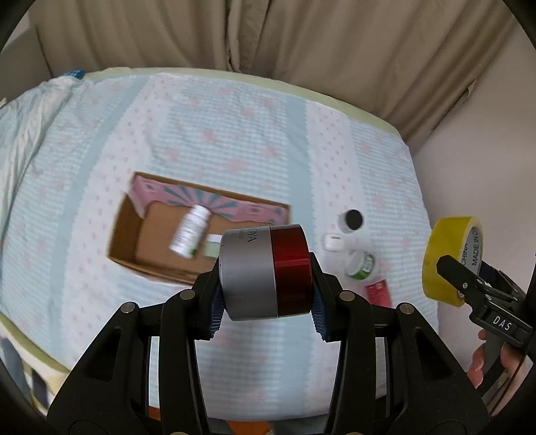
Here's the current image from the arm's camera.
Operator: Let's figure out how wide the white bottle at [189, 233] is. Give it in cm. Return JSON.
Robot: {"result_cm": 5.6}
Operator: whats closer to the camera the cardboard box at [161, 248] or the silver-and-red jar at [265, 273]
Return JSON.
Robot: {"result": "silver-and-red jar"}
